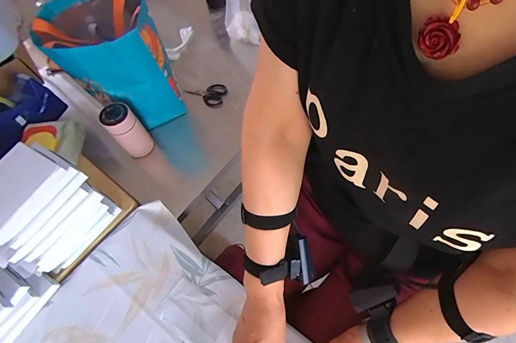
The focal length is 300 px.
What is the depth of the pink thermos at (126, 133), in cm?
66.9
